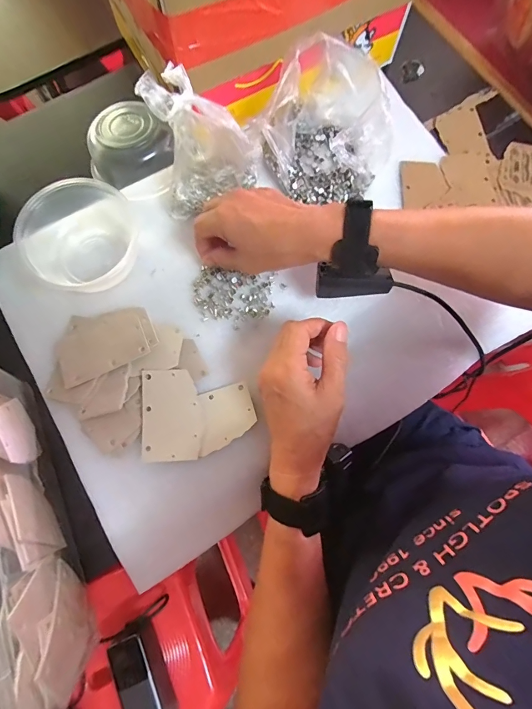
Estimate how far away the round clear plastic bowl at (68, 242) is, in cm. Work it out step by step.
Opposite edges: (13, 235), (137, 235)
Actual size: about 12.4 cm
Size in the image = 137 - 13 = 124 px
Focal length: about 360 px
Depth = focal length * actual size / size in the image = 360 * 12.4 / 124 = 36.0 cm
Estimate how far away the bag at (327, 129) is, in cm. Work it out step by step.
Opposite edges: (370, 56), (285, 194)
Actual size: about 16.7 cm
Size in the image = sqrt((370 - 285)^2 + (194 - 56)^2) = 162 px
Depth = focal length * actual size / size in the image = 360 * 16.7 / 162 = 37.1 cm
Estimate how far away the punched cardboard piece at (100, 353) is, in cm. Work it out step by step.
Opposite edges: (57, 362), (151, 323)
Actual size: about 9.8 cm
Size in the image = sqrt((151 - 57)^2 + (362 - 323)^2) = 102 px
Depth = focal length * actual size / size in the image = 360 * 9.8 / 102 = 34.6 cm
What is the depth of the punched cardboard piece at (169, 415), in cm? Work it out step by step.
Opposite edges: (173, 369), (173, 462)
Actual size: about 8.8 cm
Size in the image = 462 - 369 = 93 px
Depth = focal length * actual size / size in the image = 360 * 8.8 / 93 = 34.1 cm
